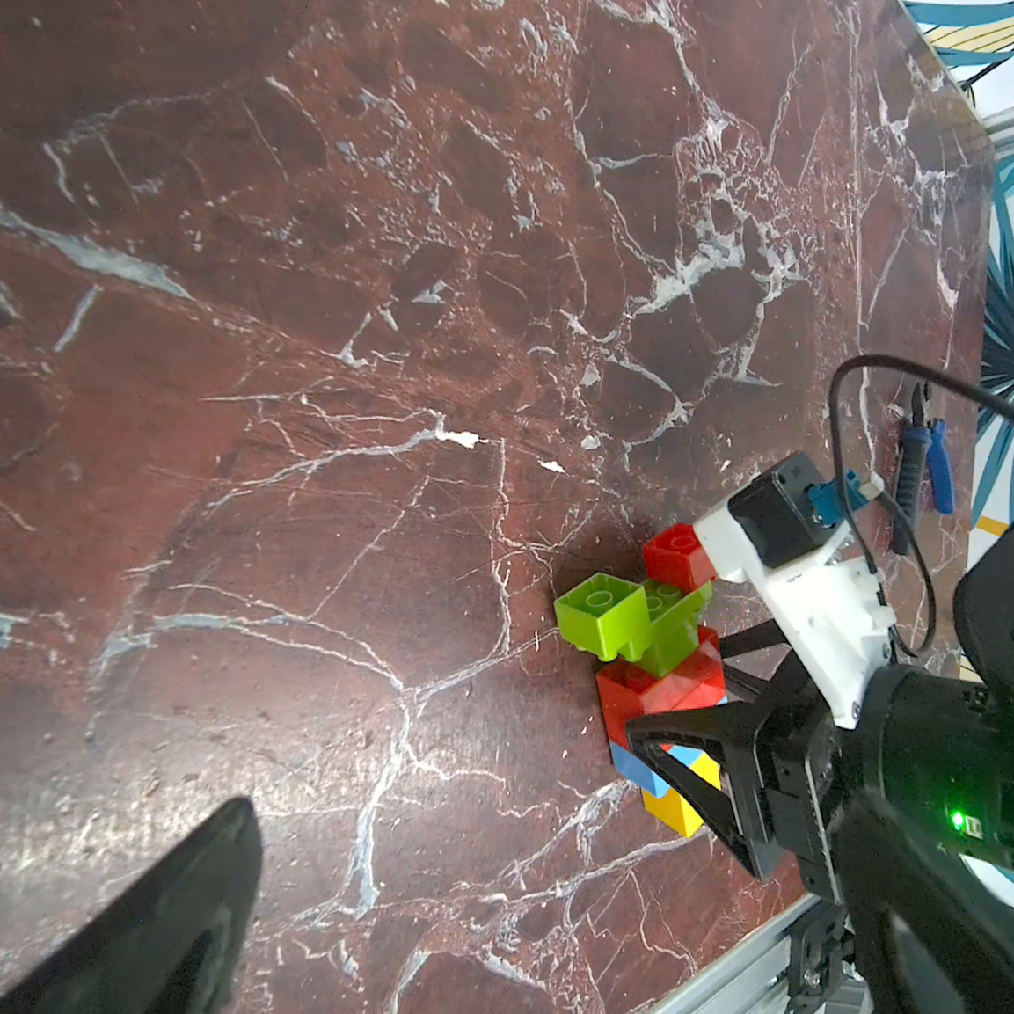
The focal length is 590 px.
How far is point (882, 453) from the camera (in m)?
0.533
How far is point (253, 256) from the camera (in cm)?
20.2
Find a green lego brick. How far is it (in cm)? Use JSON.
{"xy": [601, 609], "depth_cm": 27.3}
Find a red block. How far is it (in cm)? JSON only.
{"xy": [678, 565], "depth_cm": 30.7}
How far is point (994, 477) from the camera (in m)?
0.718
